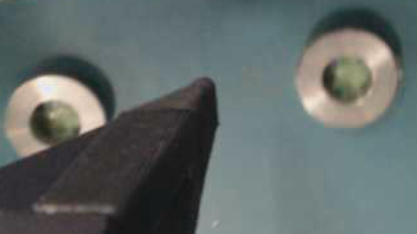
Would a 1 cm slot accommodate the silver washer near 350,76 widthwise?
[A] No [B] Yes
A
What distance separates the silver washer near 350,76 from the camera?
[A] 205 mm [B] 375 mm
A
